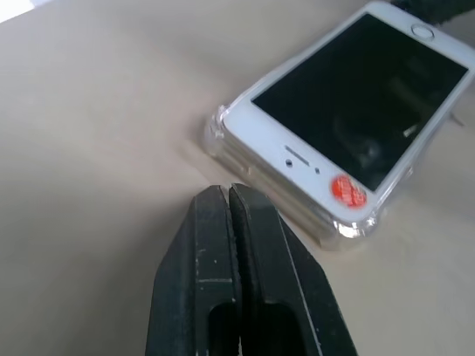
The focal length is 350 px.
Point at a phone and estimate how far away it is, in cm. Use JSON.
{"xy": [330, 160], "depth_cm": 11.0}
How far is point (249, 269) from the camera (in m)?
0.06
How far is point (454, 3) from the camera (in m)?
0.15
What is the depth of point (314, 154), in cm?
11.0
